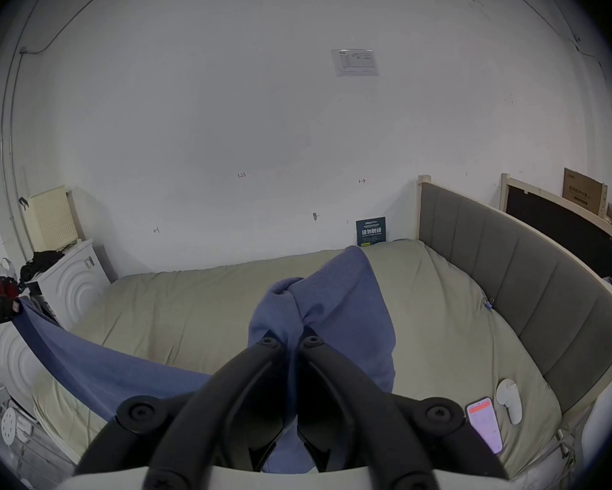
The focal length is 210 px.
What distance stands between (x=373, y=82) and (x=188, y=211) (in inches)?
48.60

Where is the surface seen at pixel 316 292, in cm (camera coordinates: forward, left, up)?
(12.8, -0.7, -2.9)

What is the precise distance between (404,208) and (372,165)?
31.5cm

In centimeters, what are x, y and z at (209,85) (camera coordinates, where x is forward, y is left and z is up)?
(78.3, 48.3, 82.1)

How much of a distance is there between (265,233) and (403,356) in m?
0.900

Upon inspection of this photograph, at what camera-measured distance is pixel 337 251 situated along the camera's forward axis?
1.124 metres

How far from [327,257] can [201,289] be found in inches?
25.95

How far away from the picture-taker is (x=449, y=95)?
2.725 ft

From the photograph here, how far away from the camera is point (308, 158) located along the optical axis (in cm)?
98.7

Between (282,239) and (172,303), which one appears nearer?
(172,303)

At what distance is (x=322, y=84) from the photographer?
831 millimetres

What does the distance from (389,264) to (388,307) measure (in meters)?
0.279

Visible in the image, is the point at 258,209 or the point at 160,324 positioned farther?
the point at 258,209

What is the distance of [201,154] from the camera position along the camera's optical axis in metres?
0.937

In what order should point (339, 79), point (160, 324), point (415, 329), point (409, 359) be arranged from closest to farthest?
point (409, 359) → point (415, 329) → point (160, 324) → point (339, 79)

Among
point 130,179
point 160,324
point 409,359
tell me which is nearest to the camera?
point 409,359

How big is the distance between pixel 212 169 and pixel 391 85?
3.457 feet

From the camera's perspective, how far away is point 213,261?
1.190m

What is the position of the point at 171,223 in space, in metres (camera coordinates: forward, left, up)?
(1.078, 0.804, 0.126)

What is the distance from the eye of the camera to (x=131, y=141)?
0.845 m

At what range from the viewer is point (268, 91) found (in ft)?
2.731

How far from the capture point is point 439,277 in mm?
714

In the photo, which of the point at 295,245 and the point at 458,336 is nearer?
the point at 458,336
